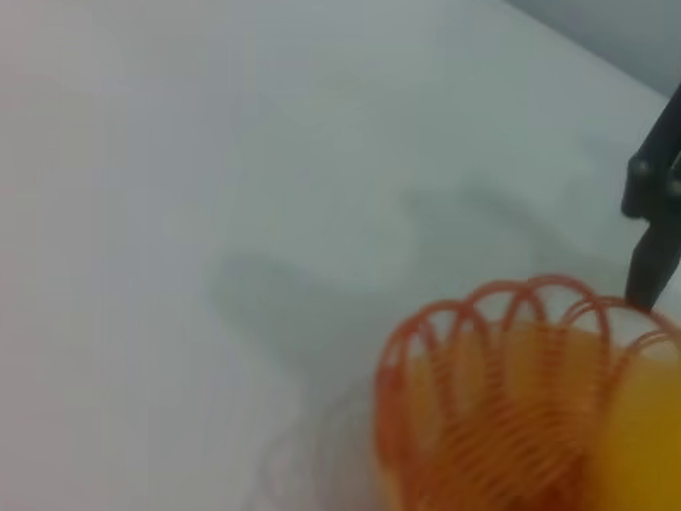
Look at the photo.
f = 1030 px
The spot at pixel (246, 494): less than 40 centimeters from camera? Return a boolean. True
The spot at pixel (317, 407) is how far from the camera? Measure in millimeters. Roughly 339 millimeters.
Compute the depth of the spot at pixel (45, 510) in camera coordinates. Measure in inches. Roughly 10.4 inches.
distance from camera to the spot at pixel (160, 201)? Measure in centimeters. Roughly 41.2 centimeters.
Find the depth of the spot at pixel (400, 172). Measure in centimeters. Roughly 52.7 centimeters.
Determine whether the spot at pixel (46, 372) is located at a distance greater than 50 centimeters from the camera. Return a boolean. False
